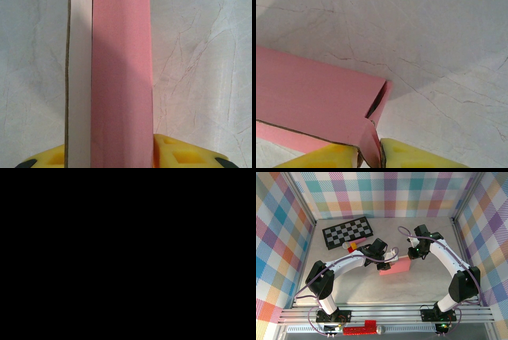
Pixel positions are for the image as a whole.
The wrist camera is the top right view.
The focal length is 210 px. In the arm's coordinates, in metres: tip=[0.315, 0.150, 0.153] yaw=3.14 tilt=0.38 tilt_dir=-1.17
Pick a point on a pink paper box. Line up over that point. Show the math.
Pink paper box: pixel (287, 95)
Going straight down, the gripper lands at: (386, 88)
Gap right in the picture ≈ -0.052 m
Gap up in the picture ≈ 0.017 m (measured parallel to the ground, though from here the point appears below the landing spot)
Picture right, in the arm's axes = (cos(yaw), sin(yaw)) = (cos(3.14), sin(3.14)) = (-1.000, 0.002)
Picture up, in the arm's axes = (-sin(yaw), cos(yaw)) = (-0.002, -1.000)
Move = gap right * picture right + gap up * picture up = -0.052 * (-1.000, 0.002) + 0.017 * (-0.002, -1.000) = (0.052, -0.017) m
Goal = tip + move = (0.315, 0.150) + (0.052, -0.017) = (0.367, 0.133) m
Length of the move = sqrt(0.052^2 + (-0.017)^2) = 0.055 m
Already lined up (within 0.02 m)? 0.055 >= 0.02, so no
